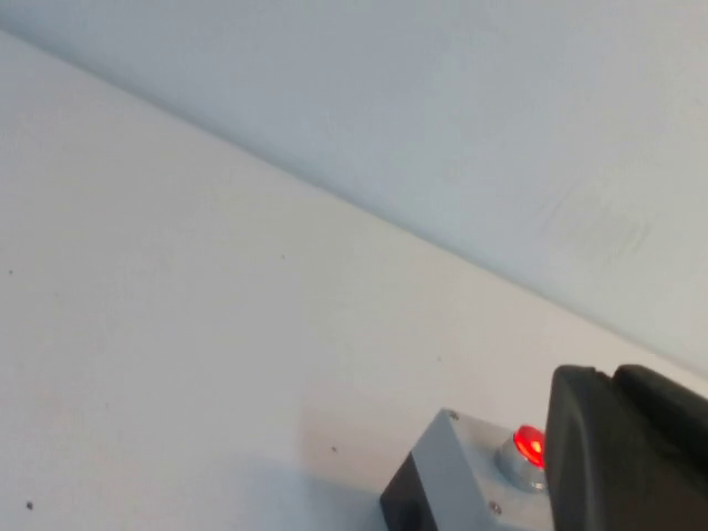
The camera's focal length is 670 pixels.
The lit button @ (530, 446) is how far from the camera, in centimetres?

33.0 cm

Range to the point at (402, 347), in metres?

0.553 m

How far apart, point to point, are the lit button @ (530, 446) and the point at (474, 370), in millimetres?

253 mm

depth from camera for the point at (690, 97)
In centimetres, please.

70.6 cm

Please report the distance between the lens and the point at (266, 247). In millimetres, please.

593 mm

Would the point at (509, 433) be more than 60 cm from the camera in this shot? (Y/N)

N

